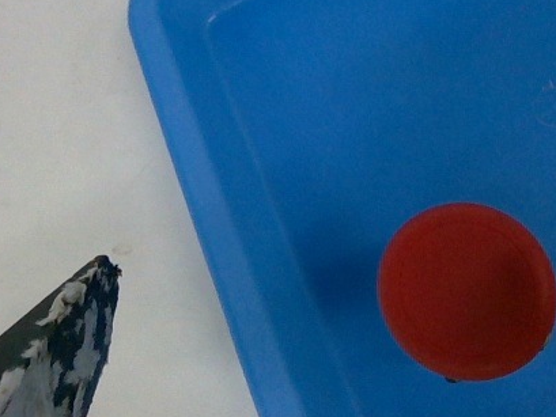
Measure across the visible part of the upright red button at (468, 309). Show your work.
True size ≈ 3.7 cm
Endpoints: (468, 203), (468, 381)
Size in the image = 381 - 203 = 178 px
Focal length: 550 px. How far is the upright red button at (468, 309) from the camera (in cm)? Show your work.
Distance from the camera = focal length × true size / size in the image = 550 × 3.7 / 178 = 11.4 cm
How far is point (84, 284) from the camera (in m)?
0.087
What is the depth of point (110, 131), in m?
0.240
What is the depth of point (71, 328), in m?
0.082
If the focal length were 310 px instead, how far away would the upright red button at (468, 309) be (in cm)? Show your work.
Distance from the camera = focal length × true size / size in the image = 310 × 3.7 / 178 = 6.4 cm
